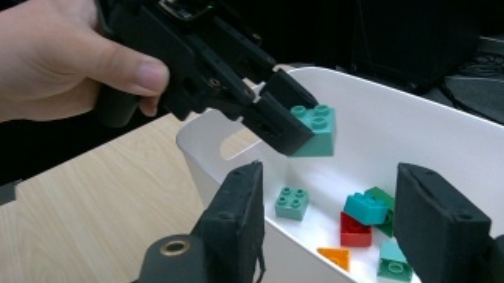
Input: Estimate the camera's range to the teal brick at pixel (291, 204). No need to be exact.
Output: Depth: 0.38 meters.
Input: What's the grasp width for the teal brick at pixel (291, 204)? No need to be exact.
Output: Just about 0.03 meters.
